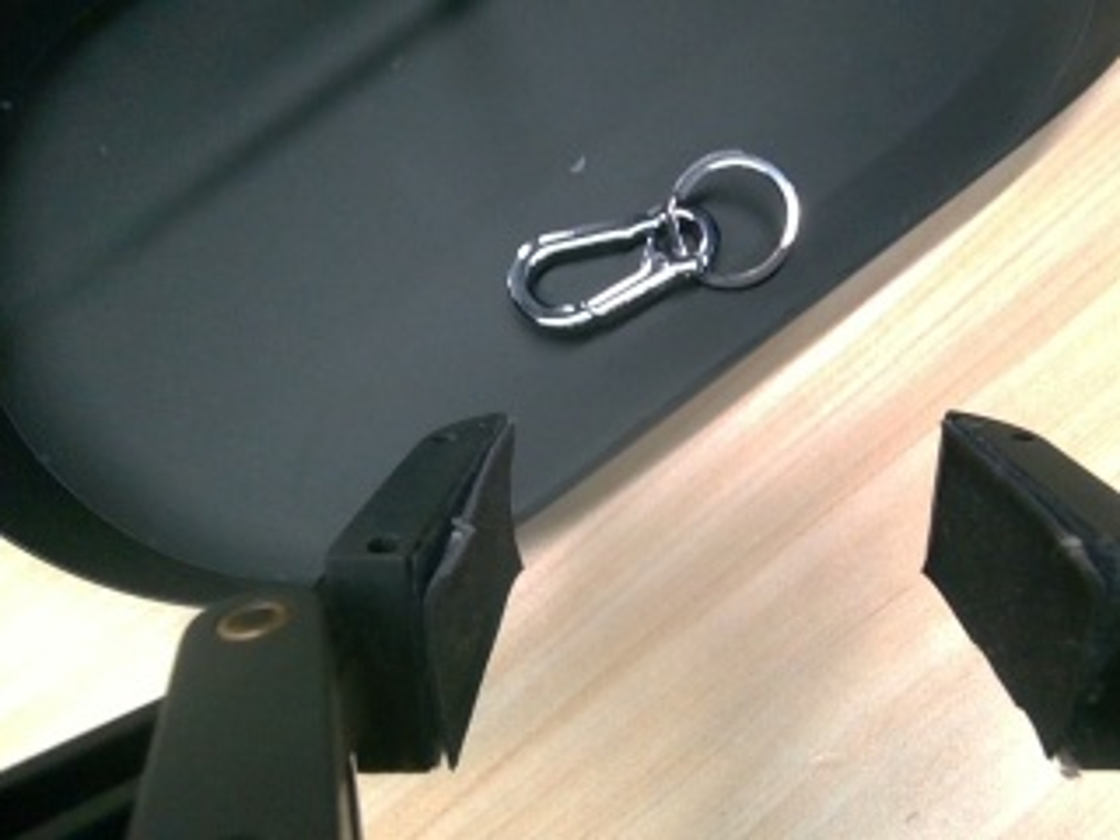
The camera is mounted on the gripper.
**Hey, how wide's the carabiner at pixel [582, 243] (m)? Tell me briefly.**
Roughly 0.020 m.

**Measure longest side of the carabiner at pixel [582, 243]. Measure in m. Tell me briefly.**
Estimated 0.047 m.

**depth of the carabiner at pixel [582, 243]
Measure in m. Tell me briefly.**
Roughly 0.174 m from the viewpoint.

